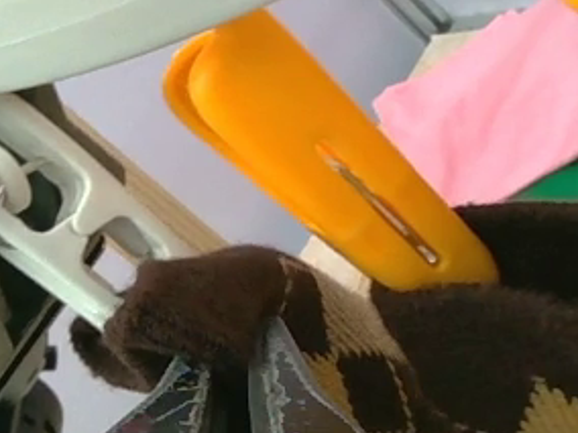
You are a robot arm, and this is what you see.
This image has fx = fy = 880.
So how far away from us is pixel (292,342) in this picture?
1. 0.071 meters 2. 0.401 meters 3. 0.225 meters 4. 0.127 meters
4
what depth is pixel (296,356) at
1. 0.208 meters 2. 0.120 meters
2
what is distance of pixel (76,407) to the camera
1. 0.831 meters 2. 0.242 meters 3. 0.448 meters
1
